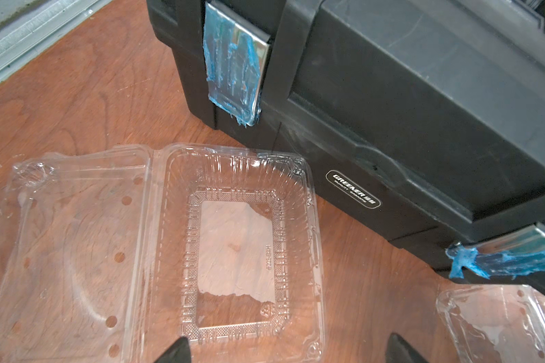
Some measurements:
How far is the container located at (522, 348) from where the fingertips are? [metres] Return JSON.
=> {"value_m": 0.355}
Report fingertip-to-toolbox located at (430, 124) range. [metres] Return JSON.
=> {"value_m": 0.135}
